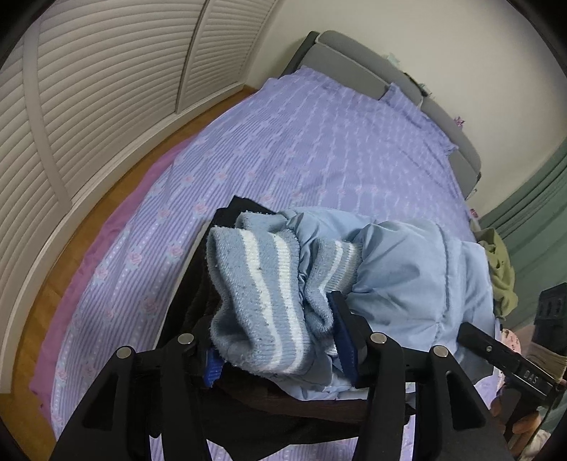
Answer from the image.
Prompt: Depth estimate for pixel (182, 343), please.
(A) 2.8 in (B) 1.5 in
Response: A

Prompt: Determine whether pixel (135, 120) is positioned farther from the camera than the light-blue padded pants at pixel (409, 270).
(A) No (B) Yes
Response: B

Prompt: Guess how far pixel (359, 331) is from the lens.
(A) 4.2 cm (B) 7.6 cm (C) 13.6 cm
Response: B

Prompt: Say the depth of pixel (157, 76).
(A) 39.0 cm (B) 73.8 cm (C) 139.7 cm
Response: B

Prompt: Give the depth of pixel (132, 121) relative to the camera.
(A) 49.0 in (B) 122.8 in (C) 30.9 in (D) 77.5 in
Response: C

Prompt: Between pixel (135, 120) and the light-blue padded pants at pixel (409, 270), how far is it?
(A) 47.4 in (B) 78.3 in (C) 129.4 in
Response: A

